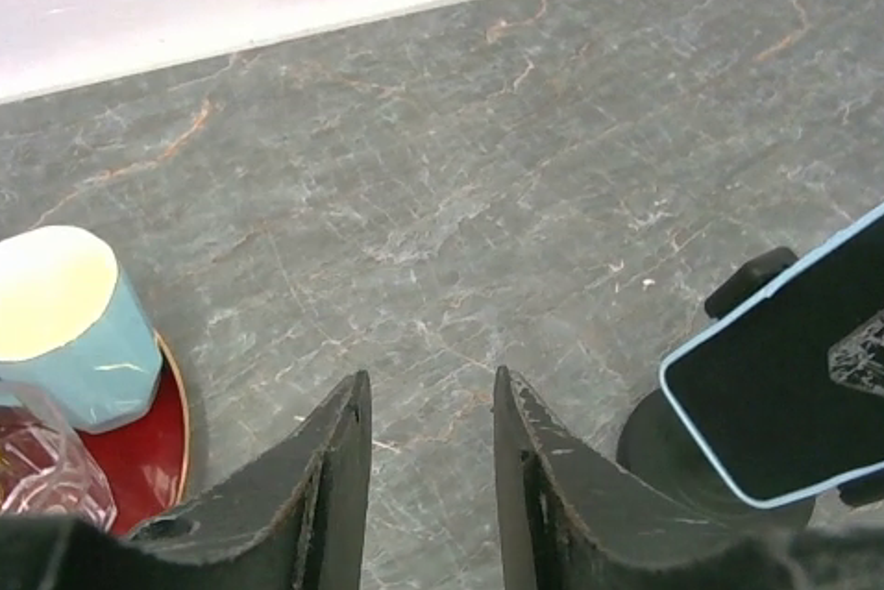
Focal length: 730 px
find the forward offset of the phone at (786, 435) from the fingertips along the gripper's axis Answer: 0.056 m
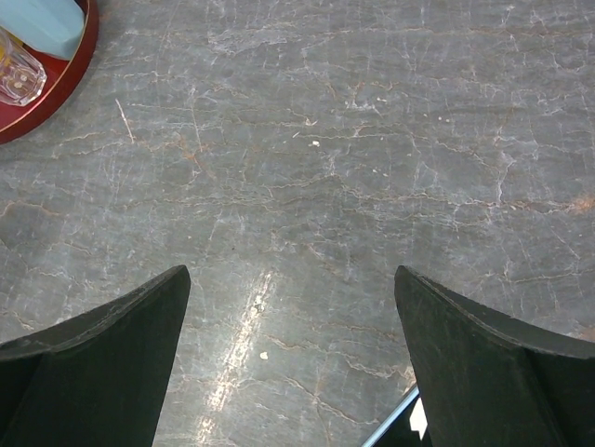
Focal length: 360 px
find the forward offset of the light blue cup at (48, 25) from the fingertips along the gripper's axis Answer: 0.350 m
